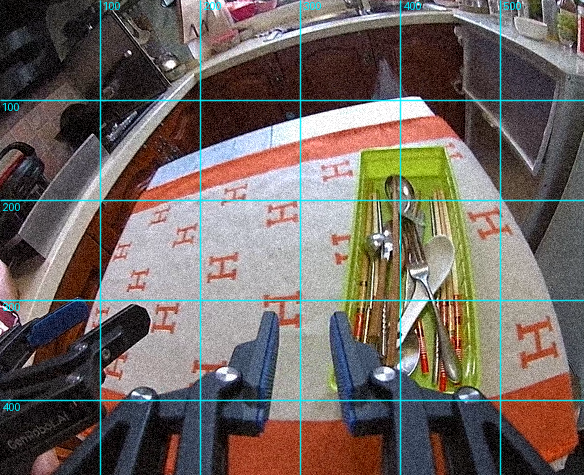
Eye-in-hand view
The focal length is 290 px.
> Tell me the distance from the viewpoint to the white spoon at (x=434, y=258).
About 25.7 cm.
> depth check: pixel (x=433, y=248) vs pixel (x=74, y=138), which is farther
Pixel (x=74, y=138).
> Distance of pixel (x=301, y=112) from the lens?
About 111.5 cm.
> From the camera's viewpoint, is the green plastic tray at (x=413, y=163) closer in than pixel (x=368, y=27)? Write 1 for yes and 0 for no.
1
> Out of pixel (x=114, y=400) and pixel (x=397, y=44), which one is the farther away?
Pixel (x=397, y=44).
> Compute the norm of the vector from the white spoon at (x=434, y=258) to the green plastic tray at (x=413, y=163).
About 15.2 cm.
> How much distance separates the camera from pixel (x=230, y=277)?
About 35.6 cm.
